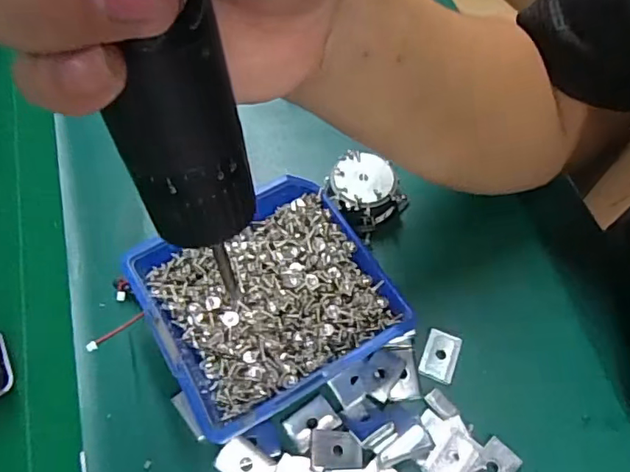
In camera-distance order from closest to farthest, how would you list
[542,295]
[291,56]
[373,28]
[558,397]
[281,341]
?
[291,56]
[373,28]
[281,341]
[558,397]
[542,295]

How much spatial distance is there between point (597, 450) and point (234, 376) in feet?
0.667

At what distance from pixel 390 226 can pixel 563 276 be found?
4.69 inches

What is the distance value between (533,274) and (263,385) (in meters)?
0.200

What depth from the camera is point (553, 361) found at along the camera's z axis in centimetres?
32.3

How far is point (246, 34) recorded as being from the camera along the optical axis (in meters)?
0.150

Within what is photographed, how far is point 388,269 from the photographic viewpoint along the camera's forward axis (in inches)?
13.76

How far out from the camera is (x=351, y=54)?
7.03 inches

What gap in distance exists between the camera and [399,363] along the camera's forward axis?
12.16 inches

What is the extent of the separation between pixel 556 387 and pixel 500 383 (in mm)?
33

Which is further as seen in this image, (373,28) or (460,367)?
(460,367)

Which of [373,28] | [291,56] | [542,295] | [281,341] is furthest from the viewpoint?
[542,295]

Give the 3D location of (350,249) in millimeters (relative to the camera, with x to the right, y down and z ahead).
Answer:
(20, 8, 304)

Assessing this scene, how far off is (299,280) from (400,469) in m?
0.114

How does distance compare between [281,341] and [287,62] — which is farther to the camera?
[281,341]

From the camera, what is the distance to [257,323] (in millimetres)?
290

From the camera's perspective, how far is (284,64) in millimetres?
159

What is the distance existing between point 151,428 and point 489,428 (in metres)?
0.188

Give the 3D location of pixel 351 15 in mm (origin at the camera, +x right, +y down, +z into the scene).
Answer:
(11, -70, 169)

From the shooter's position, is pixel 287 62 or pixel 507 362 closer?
pixel 287 62

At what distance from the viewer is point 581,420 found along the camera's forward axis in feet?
0.994

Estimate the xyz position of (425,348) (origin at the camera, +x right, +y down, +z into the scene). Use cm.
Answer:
(6.5, 6.6, 31.6)

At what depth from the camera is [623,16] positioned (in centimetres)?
23.5
